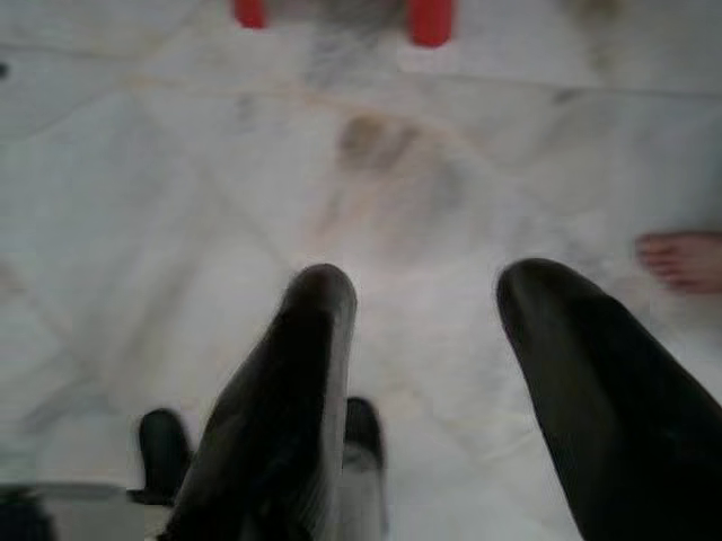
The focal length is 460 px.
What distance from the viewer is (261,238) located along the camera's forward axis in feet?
2.177

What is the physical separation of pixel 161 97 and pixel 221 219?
0.956 feet

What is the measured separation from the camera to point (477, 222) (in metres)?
0.646

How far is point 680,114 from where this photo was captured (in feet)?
2.722

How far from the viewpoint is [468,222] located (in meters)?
0.646

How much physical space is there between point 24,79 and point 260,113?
0.507 metres

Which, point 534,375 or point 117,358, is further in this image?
point 117,358

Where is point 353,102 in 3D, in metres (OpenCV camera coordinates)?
(-0.012, -0.249, 0.680)

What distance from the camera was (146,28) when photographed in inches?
32.72

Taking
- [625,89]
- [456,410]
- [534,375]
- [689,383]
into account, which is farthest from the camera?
[625,89]

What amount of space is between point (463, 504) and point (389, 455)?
0.113 m

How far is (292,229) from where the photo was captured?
2.171 feet

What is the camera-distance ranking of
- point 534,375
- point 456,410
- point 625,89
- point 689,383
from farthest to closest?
point 625,89 → point 456,410 → point 534,375 → point 689,383

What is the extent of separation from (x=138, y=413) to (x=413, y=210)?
0.483m

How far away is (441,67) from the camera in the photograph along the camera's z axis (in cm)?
68.1

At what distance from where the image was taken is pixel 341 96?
68.3cm

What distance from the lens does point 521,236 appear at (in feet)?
2.108

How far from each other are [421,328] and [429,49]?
0.418 meters

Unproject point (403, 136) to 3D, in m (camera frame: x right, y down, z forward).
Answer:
(0.061, -0.193, 0.668)

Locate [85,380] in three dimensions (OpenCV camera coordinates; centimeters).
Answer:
(-39.6, 16.0, 65.1)

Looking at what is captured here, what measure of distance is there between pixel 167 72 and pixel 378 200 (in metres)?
0.468

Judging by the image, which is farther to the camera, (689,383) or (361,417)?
(361,417)
